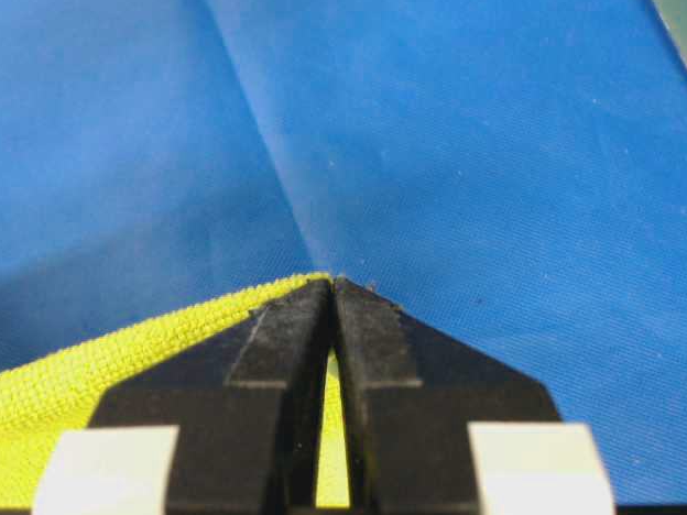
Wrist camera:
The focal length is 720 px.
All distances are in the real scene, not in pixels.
The distance separating the point at (331,113) and the point at (578,316) is roughly 12 centimetres.
The distance separating the point at (226,237) and the point at (675,331) is roughly 16 centimetres.
The distance separating the point at (666,295) and the point at (640,466) is roughly 6 centimetres.
The point at (578,316) has a depth from the camera of 25 centimetres.
